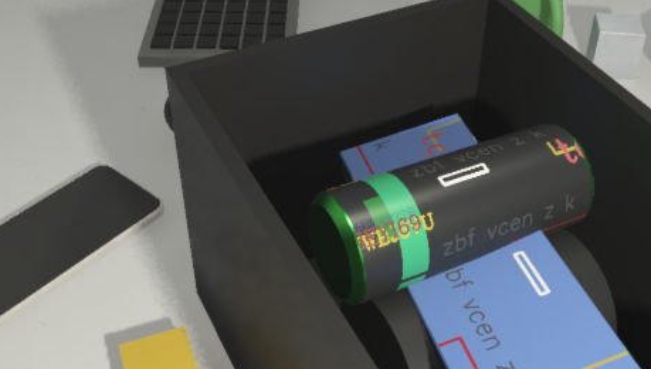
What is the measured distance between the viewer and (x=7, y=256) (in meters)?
0.570

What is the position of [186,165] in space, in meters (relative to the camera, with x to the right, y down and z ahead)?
(-0.073, -0.010, 0.465)

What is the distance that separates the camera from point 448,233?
0.388 meters

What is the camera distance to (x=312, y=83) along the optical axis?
1.578ft

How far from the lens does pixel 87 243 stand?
57.8 centimetres

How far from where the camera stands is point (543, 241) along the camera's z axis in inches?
16.13

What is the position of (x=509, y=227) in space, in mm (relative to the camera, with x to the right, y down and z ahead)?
(85, 20, 403)

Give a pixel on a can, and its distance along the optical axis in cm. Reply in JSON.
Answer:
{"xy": [447, 210], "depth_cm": 38.8}

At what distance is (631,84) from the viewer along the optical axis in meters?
0.722

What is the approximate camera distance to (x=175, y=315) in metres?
0.543

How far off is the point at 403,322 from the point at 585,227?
0.148m

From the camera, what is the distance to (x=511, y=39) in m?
0.493
